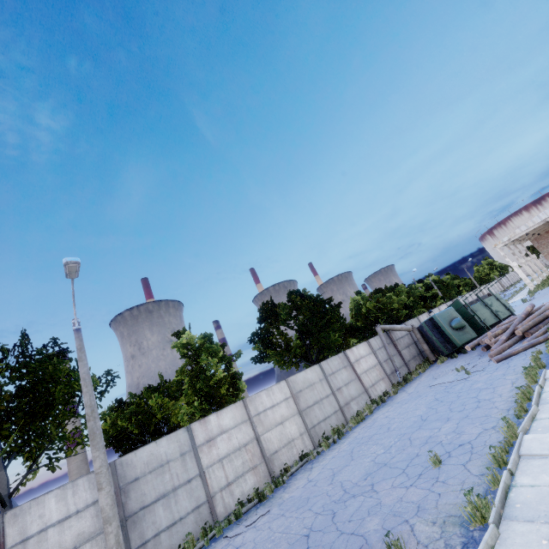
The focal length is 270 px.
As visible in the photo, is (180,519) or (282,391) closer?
(180,519)

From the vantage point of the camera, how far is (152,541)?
9.46 m

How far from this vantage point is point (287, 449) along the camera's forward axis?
44.5 feet

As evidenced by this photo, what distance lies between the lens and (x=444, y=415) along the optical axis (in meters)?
10.7

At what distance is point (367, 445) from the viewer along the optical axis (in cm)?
1141

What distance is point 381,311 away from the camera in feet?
92.7

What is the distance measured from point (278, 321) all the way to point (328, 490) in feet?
48.9

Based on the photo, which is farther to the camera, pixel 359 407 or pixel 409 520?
pixel 359 407

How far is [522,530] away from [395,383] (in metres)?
16.9

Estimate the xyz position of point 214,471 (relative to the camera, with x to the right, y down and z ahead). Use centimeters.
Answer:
(-253, 824, 1148)

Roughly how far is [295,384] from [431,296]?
28978mm

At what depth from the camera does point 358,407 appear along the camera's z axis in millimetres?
17312

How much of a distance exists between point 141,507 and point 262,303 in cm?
1571

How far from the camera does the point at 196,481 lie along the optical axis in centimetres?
1098

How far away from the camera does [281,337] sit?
2167 cm

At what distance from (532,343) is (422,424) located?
26.4 ft

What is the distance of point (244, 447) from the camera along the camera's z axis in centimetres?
1259

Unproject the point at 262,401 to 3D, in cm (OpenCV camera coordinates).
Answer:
(-60, 656, 1423)

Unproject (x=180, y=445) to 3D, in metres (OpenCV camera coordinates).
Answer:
(-3.88, 7.08, 11.35)

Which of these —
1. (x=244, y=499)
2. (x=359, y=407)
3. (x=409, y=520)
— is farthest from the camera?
(x=359, y=407)

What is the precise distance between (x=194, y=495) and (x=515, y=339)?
61.1 feet

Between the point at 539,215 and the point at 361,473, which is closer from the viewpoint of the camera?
the point at 361,473

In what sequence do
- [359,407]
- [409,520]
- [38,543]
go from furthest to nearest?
[359,407] → [38,543] → [409,520]
